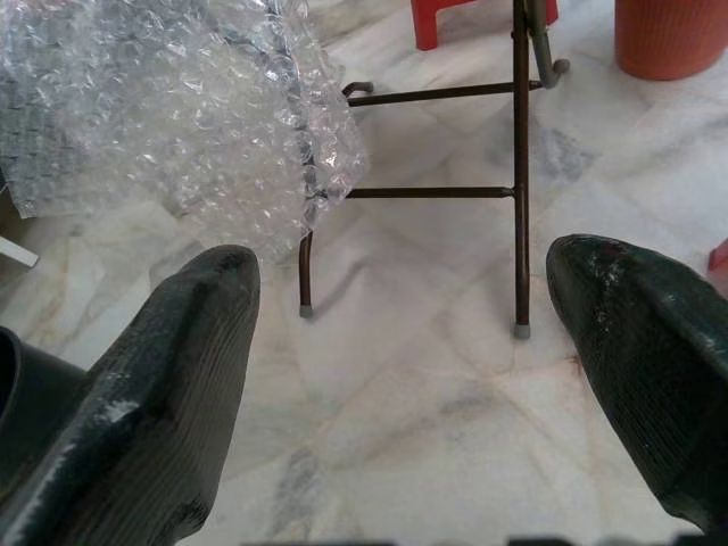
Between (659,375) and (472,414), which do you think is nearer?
(659,375)

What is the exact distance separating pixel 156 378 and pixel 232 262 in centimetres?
3.0

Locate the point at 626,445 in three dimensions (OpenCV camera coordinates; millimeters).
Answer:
(44, 29, 77)

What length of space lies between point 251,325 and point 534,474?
2.237 feet

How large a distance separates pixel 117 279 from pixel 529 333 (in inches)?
38.32

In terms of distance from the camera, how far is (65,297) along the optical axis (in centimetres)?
118.1

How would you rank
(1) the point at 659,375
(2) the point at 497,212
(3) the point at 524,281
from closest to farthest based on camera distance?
(1) the point at 659,375
(3) the point at 524,281
(2) the point at 497,212

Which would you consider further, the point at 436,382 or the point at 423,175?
the point at 423,175

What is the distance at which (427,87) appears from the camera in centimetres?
108.1

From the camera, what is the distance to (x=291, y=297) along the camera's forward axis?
934 mm

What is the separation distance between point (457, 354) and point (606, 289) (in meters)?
0.720

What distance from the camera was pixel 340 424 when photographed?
78.3 cm

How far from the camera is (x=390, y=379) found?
792 mm

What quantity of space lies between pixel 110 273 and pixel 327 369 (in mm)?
683

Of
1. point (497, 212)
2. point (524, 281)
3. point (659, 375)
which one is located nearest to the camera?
point (659, 375)

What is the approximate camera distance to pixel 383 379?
0.795 metres

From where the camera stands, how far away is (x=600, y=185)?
0.828 meters

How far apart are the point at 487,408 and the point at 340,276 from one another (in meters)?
0.373

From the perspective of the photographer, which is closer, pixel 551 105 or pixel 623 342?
pixel 623 342

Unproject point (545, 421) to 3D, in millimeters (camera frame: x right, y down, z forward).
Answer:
(270, 224, 681)

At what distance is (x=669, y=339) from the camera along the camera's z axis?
2.49 inches

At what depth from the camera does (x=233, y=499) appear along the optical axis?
784mm

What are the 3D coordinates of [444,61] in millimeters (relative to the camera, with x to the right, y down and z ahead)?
(194, -504, 1099)
